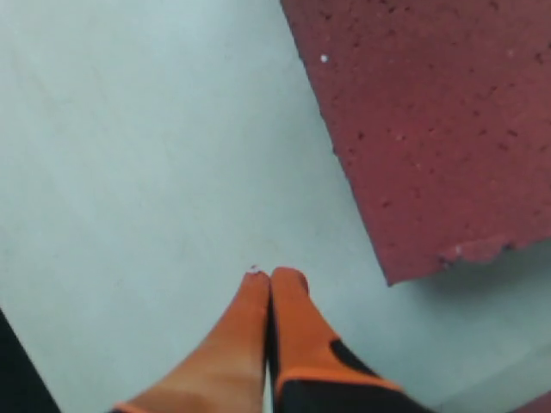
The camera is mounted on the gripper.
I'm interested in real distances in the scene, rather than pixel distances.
the spot at pixel (x=292, y=340) to the spot at pixel (x=88, y=98) dist	18.0 cm
the spot at pixel (x=292, y=340) camera depth	8.0 cm
nearer item, the spot at pixel (x=79, y=70) vs the spot at pixel (x=505, y=300)	the spot at pixel (x=505, y=300)
the spot at pixel (x=88, y=98) camera range	21.3 cm
the spot at pixel (x=217, y=17) range from camera	19.1 cm
